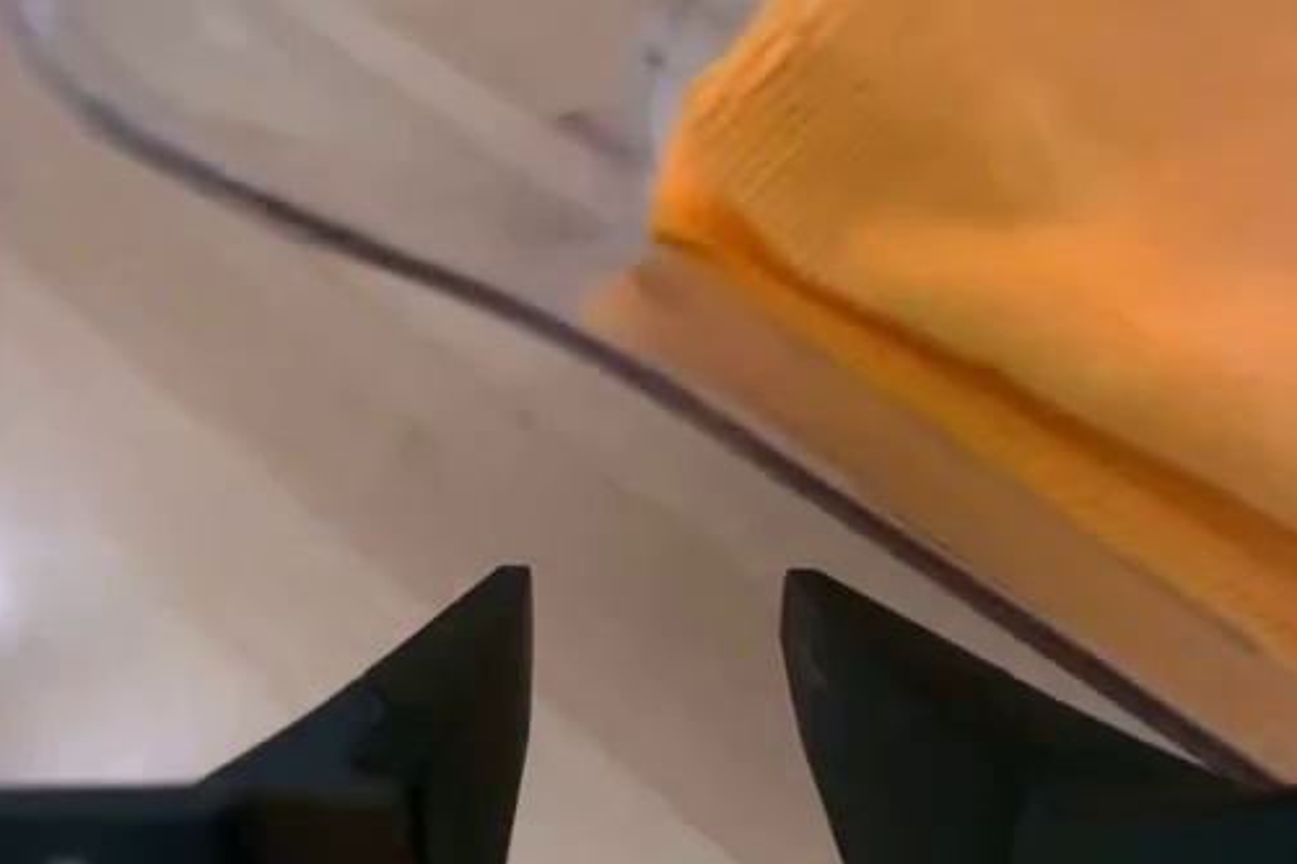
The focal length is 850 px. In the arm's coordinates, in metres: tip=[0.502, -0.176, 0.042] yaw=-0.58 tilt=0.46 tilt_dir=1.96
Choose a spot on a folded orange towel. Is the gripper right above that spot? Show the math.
Folded orange towel: at (1070, 281)
Going straight down, the gripper lands at: (754, 543)
Offset right in the image ≈ 0.047 m
Offset up in the image ≈ 0.044 m
Image right, in the arm's axes = (cos(yaw), sin(yaw)) = (cos(-0.58), sin(-0.58)) = (0.836, -0.548)
Image up, in the arm's axes = (-sin(yaw), cos(yaw)) = (0.548, 0.836)
Move = offset right × image right + offset up × image up = 0.047 × (0.836, -0.548) + 0.044 × (0.548, 0.836) = (0.063, 0.011) m
New position = tip + move = (0.502, -0.176) + (0.063, 0.011) = (0.565, -0.165) m
Distance to move = √(0.063² + 0.011²) = 0.064 m
Lined up (within 0.02 m)? 0.064 ≥ 0.02, so no
